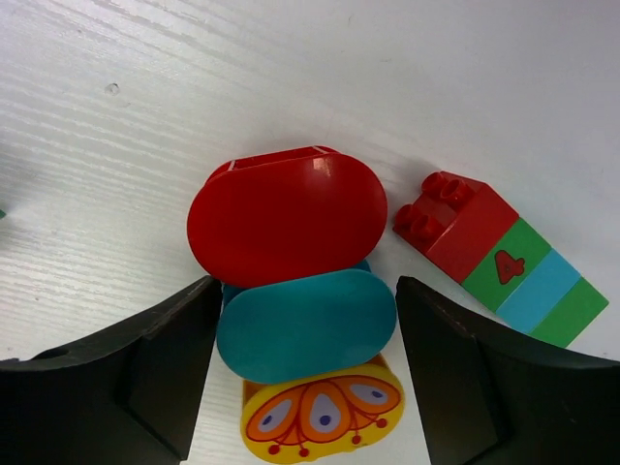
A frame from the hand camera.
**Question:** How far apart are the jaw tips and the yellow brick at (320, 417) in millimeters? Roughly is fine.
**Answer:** Distance is 49 mm.

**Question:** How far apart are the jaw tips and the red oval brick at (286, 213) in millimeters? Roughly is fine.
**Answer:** Distance is 43 mm.

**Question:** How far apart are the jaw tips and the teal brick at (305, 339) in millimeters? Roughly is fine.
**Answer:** Distance is 26 mm.

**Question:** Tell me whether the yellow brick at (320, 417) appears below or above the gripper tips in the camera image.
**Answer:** In the camera image, the yellow brick at (320, 417) is below the gripper tips.

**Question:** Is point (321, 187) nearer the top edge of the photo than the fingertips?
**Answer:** Yes.

